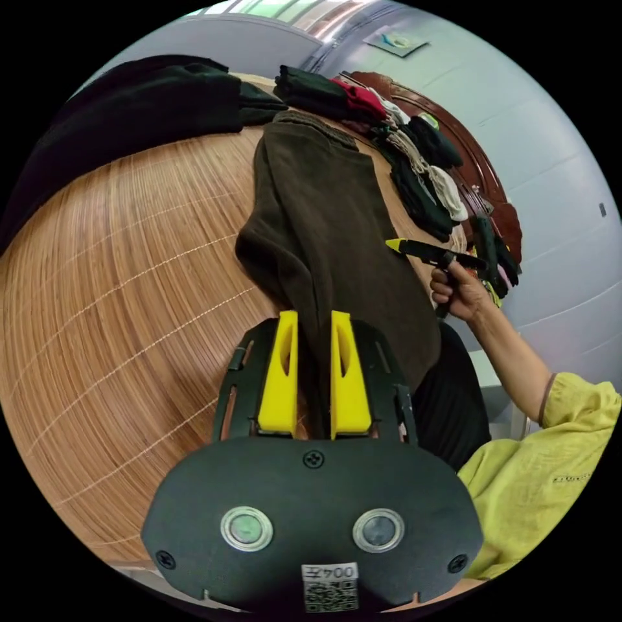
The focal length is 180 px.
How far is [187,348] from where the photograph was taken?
5.57 inches

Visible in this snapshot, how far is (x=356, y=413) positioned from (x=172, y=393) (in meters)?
0.15

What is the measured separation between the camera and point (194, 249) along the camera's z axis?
16.6cm

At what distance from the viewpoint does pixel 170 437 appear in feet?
0.35

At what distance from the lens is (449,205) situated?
65.8 cm

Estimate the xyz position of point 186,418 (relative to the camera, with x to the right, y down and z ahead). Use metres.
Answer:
(-0.110, 0.088, 0.123)

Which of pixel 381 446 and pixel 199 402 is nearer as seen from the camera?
pixel 381 446

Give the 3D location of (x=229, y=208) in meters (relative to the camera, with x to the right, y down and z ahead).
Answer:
(-0.107, -0.140, 0.198)

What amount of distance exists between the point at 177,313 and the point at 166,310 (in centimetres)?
1.2

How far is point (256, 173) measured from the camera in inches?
9.31

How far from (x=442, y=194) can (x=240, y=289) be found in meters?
1.07

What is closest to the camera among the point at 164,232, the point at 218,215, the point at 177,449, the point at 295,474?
the point at 295,474

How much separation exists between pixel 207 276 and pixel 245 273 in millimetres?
42

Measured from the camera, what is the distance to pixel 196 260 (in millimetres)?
164

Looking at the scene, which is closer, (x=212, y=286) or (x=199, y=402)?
(x=199, y=402)

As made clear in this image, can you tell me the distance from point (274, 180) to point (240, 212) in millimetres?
69

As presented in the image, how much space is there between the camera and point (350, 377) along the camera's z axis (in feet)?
0.26

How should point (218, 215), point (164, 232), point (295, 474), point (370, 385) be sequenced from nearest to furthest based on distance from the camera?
point (295, 474) < point (370, 385) < point (164, 232) < point (218, 215)

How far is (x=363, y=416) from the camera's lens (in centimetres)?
6.5

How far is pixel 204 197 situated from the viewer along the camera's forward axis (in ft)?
0.60

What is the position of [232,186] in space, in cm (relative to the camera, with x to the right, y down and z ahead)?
(-11.5, -18.7, 20.8)

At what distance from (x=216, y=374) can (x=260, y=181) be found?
25.6cm

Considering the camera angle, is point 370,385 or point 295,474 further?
point 370,385
